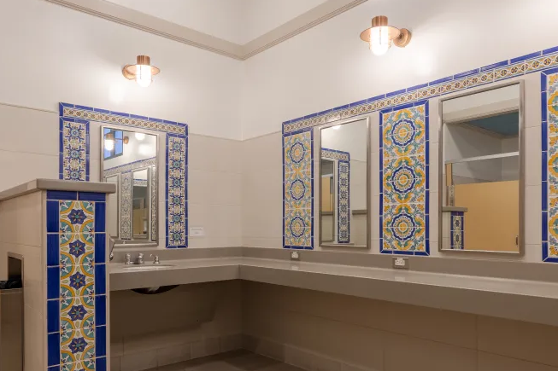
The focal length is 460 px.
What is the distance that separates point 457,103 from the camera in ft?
9.28

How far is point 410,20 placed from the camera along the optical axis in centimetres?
314

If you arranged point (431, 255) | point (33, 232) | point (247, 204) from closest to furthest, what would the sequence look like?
point (33, 232), point (431, 255), point (247, 204)

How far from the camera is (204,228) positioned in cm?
410

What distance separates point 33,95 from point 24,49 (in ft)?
1.04

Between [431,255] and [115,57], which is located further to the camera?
[115,57]

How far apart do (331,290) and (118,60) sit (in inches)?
95.8

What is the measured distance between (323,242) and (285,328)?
91 cm

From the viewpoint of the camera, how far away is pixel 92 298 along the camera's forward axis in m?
2.27

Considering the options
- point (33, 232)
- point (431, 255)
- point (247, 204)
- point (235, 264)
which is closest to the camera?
point (33, 232)

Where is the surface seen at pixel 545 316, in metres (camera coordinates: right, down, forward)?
(1.10, 0.55, 1.93)

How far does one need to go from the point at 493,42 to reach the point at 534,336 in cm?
163

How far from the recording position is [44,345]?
2.12 metres

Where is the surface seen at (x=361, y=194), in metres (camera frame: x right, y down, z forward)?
(0.58, 0.07, 3.33)

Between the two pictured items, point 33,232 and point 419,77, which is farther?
point 419,77

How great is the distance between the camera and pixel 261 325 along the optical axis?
4160 mm

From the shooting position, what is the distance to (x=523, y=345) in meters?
2.50

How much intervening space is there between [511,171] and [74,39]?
121 inches

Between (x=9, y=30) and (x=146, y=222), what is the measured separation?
165 cm

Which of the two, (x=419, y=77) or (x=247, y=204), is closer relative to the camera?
(x=419, y=77)

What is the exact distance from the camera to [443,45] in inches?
116

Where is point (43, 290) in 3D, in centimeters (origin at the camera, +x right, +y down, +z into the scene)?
(-112, 50, 213)

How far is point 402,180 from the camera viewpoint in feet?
10.1
